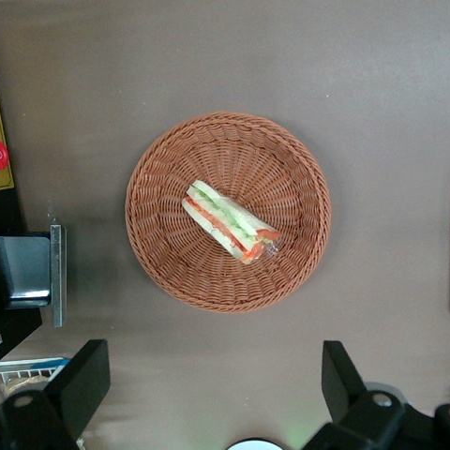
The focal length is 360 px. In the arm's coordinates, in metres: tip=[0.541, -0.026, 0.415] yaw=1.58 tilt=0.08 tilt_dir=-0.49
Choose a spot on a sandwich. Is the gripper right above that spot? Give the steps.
Sandwich: at (229, 221)
Going straight down, the gripper lands at: (244, 208)
Error right in the picture ≈ -0.019 m
Error up in the picture ≈ -0.012 m
Picture right, in the arm's axes = (cos(yaw), sin(yaw)) = (cos(1.58), sin(1.58)) = (-0.009, 1.000)
Picture up, in the arm's axes = (-sin(yaw), cos(yaw)) = (-1.000, -0.009)
Move = error right × picture right + error up × picture up = -0.019 × (-0.009, 1.000) + (-0.012) × (-1.000, -0.009) = (0.012, -0.019) m
Target = tip + move = (0.541, -0.026) + (0.012, -0.019) = (0.553, -0.045) m
Length of the move = √(0.012² + (-0.019)²) = 0.022 m
Lined up (within 0.02 m)? 0.022 ≥ 0.02, so no
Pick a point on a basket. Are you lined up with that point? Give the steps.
Basket: at (168, 254)
Going straight down, the gripper lands at: (244, 208)
Error right in the picture ≈ -0.122 m
Error up in the picture ≈ -0.081 m
Picture right, in the arm's axes = (cos(yaw), sin(yaw)) = (cos(1.58), sin(1.58)) = (-0.009, 1.000)
Picture up, in the arm's axes = (-sin(yaw), cos(yaw)) = (-1.000, -0.009)
Move = error right × picture right + error up × picture up = -0.122 × (-0.009, 1.000) + (-0.081) × (-1.000, -0.009) = (0.082, -0.121) m
Target = tip + move = (0.541, -0.026) + (0.082, -0.121) = (0.623, -0.147) m
Length of the move = √(0.082² + (-0.121)²) = 0.146 m
Lined up (within 0.02 m)? 0.146 ≥ 0.02, so no
